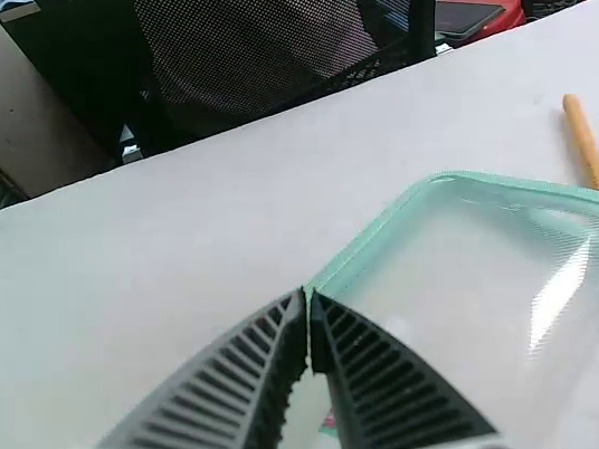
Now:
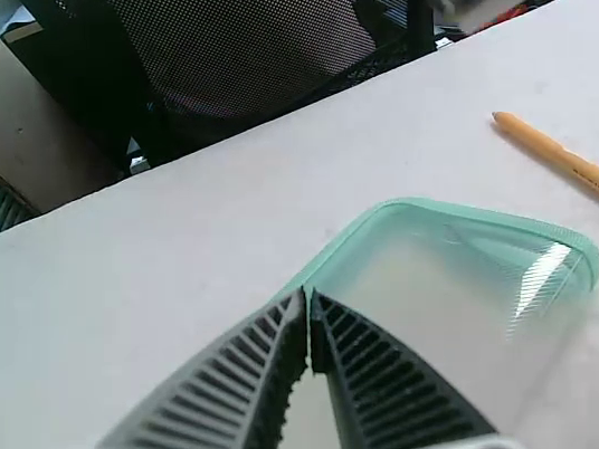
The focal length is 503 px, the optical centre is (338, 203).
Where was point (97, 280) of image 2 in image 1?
[89, 268]
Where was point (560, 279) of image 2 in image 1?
moved
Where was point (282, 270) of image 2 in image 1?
[279, 266]
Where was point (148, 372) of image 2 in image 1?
[139, 363]
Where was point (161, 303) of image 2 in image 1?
[154, 293]
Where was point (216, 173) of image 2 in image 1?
[213, 166]
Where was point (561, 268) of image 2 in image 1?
moved
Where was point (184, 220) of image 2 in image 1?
[180, 211]
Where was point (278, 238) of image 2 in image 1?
[276, 234]
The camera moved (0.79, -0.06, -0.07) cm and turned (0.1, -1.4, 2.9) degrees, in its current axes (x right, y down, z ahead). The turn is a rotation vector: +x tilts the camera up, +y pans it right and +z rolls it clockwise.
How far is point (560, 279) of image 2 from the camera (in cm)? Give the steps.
Match in image 1: it moved, so can't triangulate
Depth ≈ 25.7 cm
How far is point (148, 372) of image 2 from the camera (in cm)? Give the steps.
Match in image 1: (139, 363)
Lens distortion: small
Without the rotation = (139, 363) rotated by (-0.1, 1.4, -2.9) degrees = (161, 372)
Disparity in x = 161 - 148 = 13 px
Pixels from centre = 161 - 338 = -177 px
Depth = (focal length × move right - pixels from centre × move ahead) / disparity = (503 × 0.79 - (-177) × (-0.07)) / 13 = (397.37 - 12.39) / 13 = 384.98 / 13 = 29.6 cm
